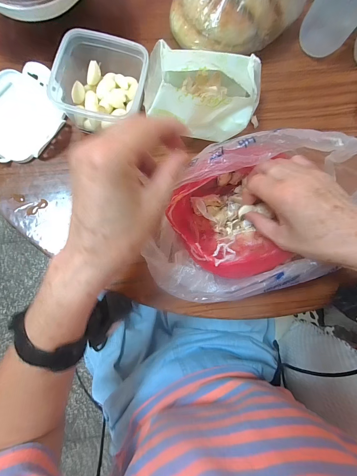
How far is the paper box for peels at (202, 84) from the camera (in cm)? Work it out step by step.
Opposite edges: (145, 83), (259, 101)
Physical size ≈ 14.4 cm
Size in the image = √((259 - 145)² + (101 - 83)²) = 115 px
Focal length ≈ 240 px
Depth = focal length · physical size / size in the image = 240 · 14.4 / 115 = 30.1 cm
